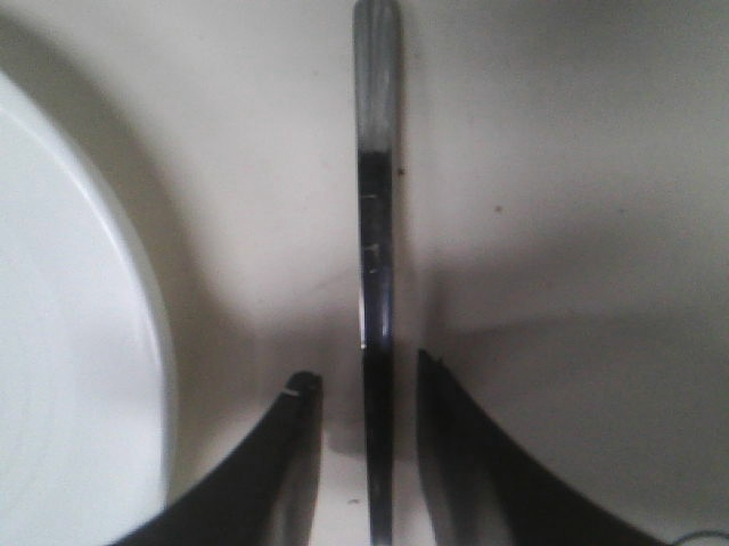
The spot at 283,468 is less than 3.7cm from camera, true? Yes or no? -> no
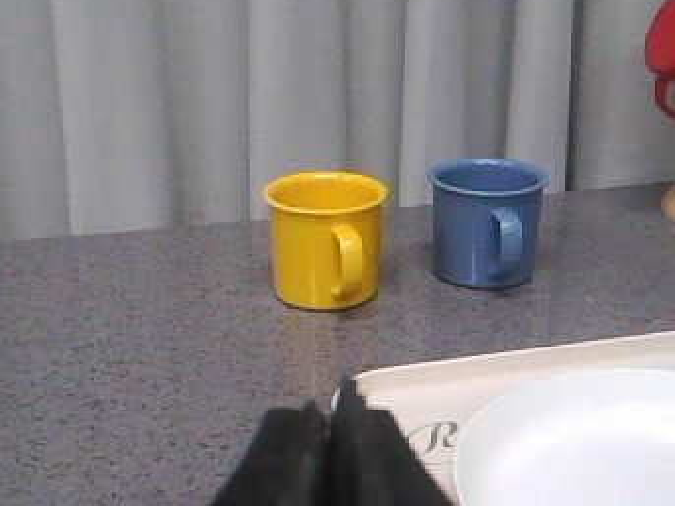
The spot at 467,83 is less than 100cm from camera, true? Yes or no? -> yes
